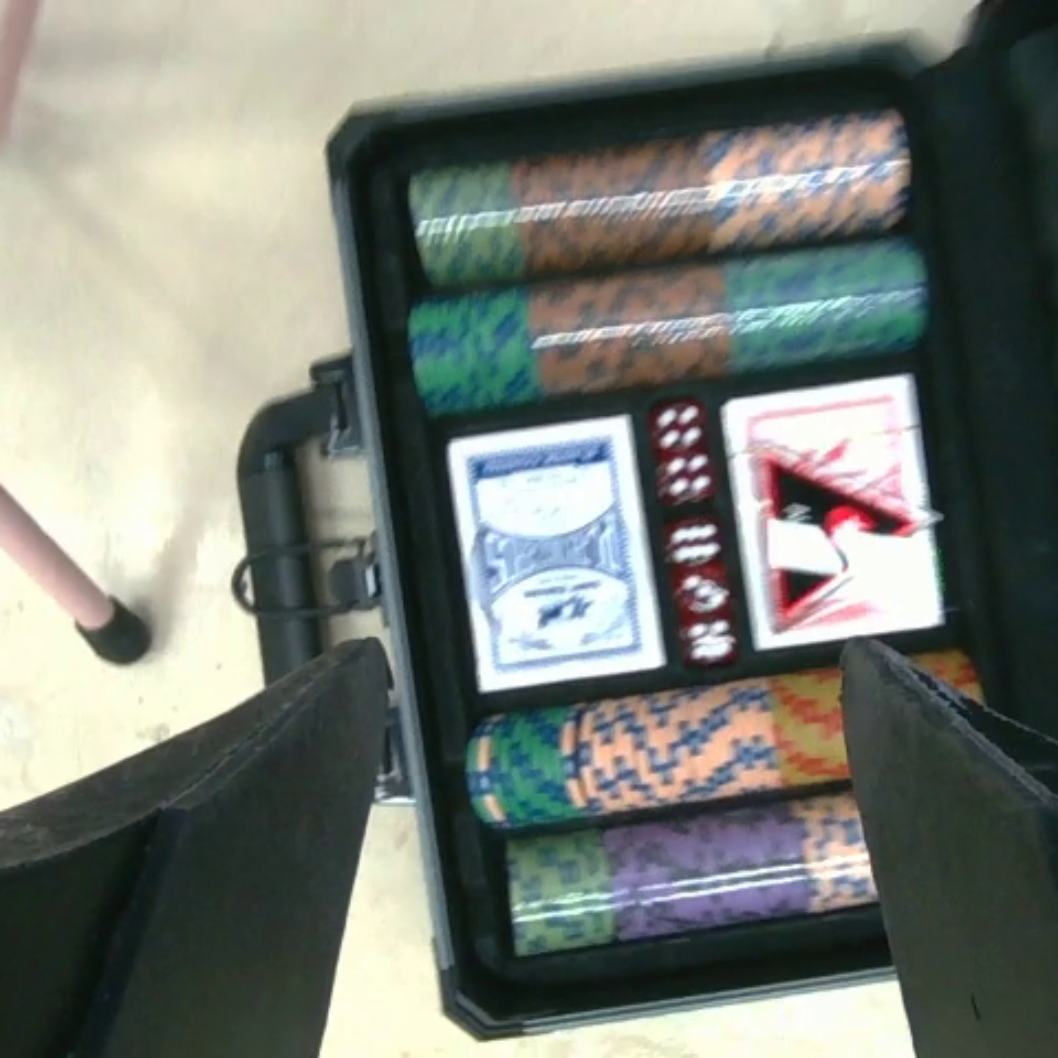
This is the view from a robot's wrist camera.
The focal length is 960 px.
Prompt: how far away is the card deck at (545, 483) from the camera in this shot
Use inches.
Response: Approximately 14 in.

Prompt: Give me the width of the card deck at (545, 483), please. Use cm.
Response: About 7 cm across.

